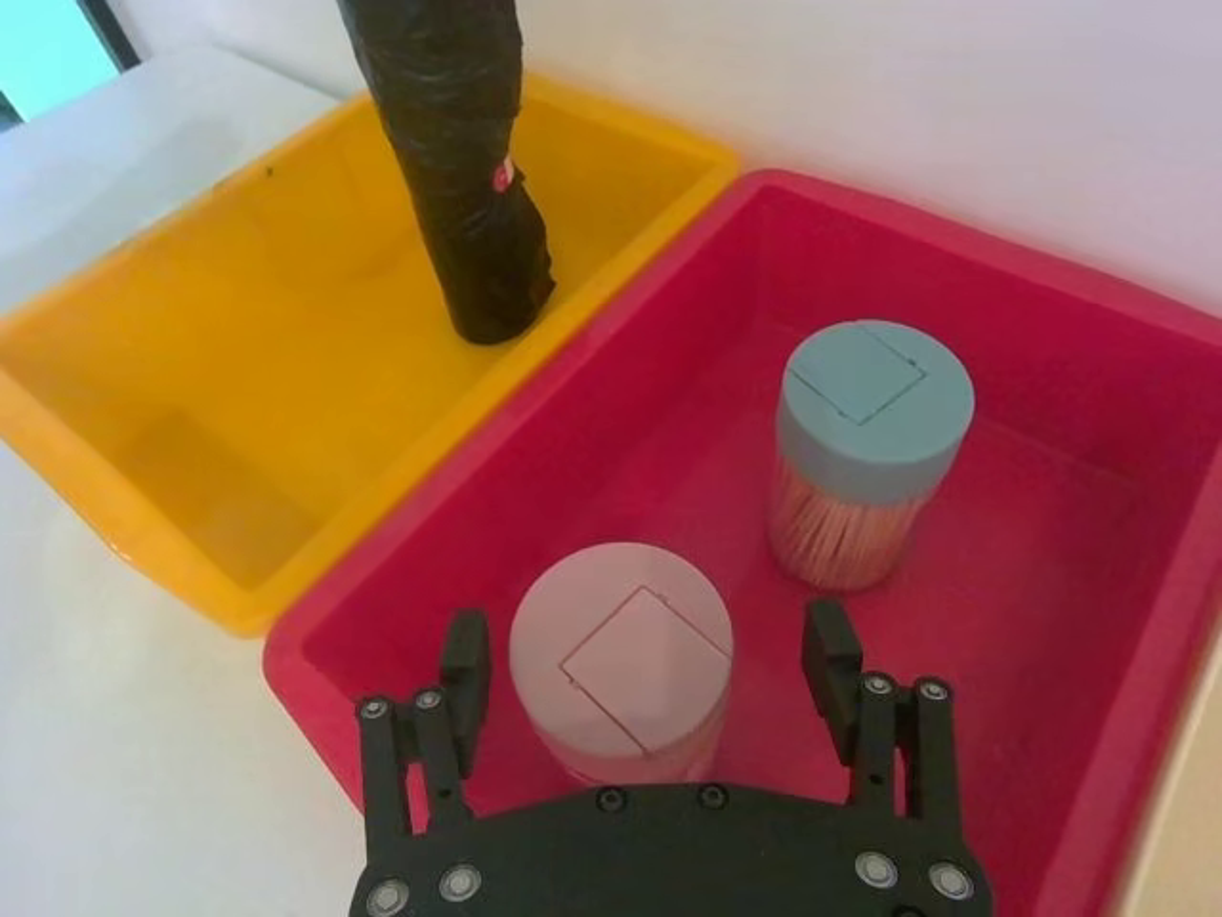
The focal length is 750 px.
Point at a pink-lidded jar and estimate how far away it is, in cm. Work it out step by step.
Pixel: (621, 660)
Edges: (510, 662), (732, 662)
Span in the image = 732 - 510 = 222 px
True span ~ 5.3 cm
Depth = focal length * true span / span in the image = 750 * 5.3 / 222 = 17.9 cm
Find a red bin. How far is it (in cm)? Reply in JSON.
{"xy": [1070, 461], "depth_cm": 29.8}
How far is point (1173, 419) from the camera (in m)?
0.262
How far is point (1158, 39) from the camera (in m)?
0.218
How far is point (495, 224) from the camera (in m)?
0.316
